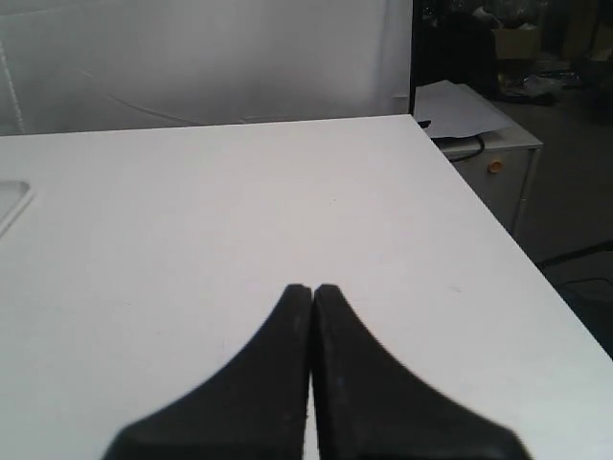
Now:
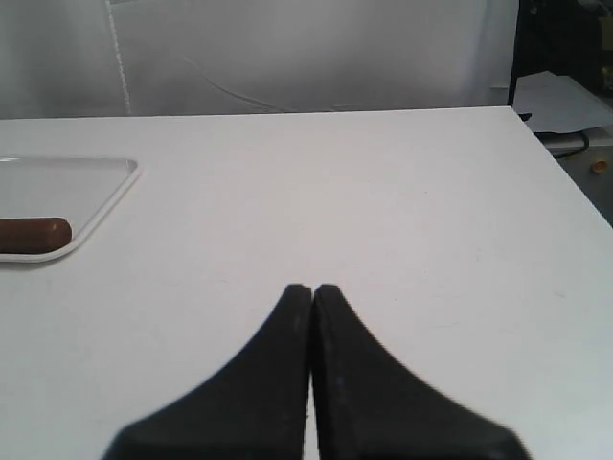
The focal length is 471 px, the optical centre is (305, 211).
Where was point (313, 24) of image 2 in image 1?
[217, 36]
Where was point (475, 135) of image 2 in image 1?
[378, 143]
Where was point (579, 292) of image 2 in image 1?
[473, 286]
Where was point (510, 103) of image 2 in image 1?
[411, 111]
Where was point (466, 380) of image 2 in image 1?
hidden
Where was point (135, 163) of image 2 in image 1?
[27, 185]
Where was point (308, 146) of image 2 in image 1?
[217, 159]
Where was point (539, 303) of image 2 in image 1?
[437, 299]
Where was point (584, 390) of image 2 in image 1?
[479, 378]
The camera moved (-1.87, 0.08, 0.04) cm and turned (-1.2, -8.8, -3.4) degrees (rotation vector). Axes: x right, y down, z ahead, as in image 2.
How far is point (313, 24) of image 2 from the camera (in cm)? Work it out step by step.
Same point in image 1: (217, 36)
Lens distortion: small
Without the rotation = (217, 36) rotated by (1.2, 8.8, 3.4) degrees = (301, 25)
Disparity in x = 301 − 313 = -12 px
Pixels from centre = 301 − 305 = -4 px
Depth = (focal length × move right − pixels from centre × move ahead) / disparity = (471 × (-1.87) − (-4) × 0.04) / (-12) = (-880.77 − (-0.16)) / (-12) = -880.61 / (-12) = 73.4 cm
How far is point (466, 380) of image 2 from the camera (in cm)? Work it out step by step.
Same point in image 1: hidden, so can't triangulate
Depth ≈ 31.3 cm
